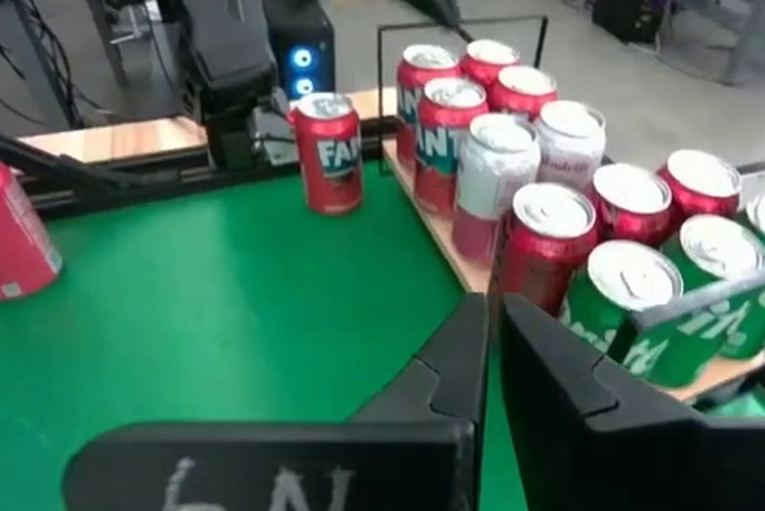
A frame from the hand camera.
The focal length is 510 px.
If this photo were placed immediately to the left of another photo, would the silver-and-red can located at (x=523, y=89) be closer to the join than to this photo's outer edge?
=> yes
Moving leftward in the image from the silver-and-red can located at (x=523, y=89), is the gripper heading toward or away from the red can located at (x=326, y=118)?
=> toward
